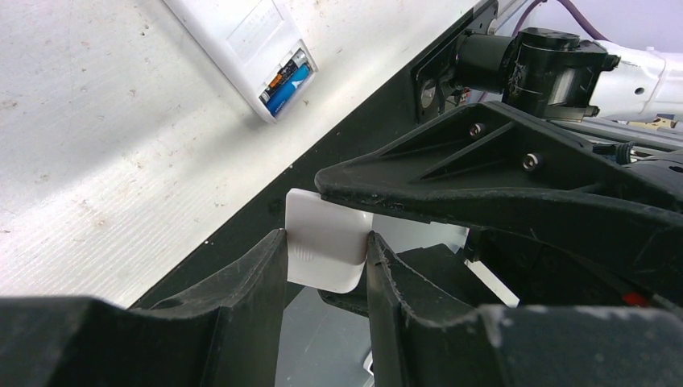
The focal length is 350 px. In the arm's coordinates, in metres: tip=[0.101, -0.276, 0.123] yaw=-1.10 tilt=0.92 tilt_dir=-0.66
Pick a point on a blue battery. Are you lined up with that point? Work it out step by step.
Blue battery: at (283, 94)
Where the gripper would land if lowered straight down: (327, 237)
Gap right in the picture ≈ 0.067 m (measured in the arm's xy plane; from this camera angle, the point appears left of the landing spot)
Gap up in the picture ≈ 0.031 m
Picture right, in the arm's axes = (cos(yaw), sin(yaw)) = (cos(-1.10), sin(-1.10)) = (0.454, -0.891)
Picture up, in the arm's axes = (-sin(yaw), cos(yaw)) = (0.891, 0.454)
Move = gap right · picture right + gap up · picture up = 0.067 · (0.454, -0.891) + 0.031 · (0.891, 0.454) = (0.058, -0.046) m
Target = tip + move = (0.101, -0.276) + (0.058, -0.046) = (0.159, -0.322) m
Distance to move = √(0.058² + (-0.046)²) = 0.074 m
Lined up (within 0.02 m)? 0.074 ≥ 0.02, so no
